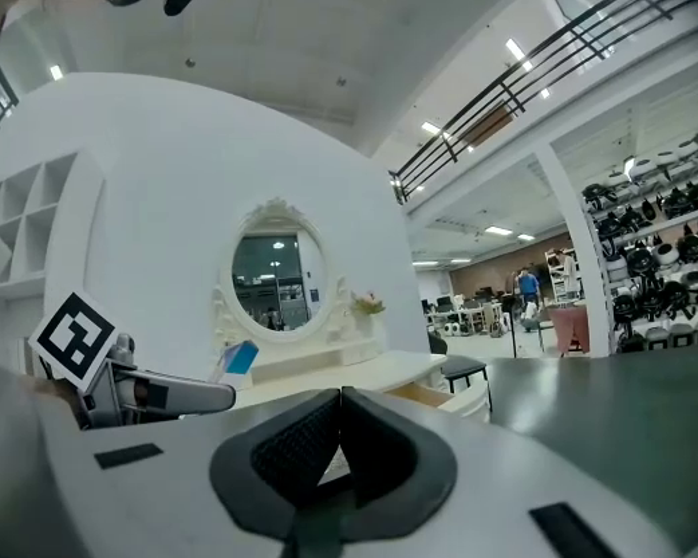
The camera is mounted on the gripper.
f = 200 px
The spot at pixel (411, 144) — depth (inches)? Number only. 178.0
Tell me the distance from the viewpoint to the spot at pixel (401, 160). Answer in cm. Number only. 466.1
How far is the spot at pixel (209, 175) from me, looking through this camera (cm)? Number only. 83.5
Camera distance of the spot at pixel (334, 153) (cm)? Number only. 126.7
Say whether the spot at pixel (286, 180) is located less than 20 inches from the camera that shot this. no
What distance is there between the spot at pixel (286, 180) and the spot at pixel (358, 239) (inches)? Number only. 20.5
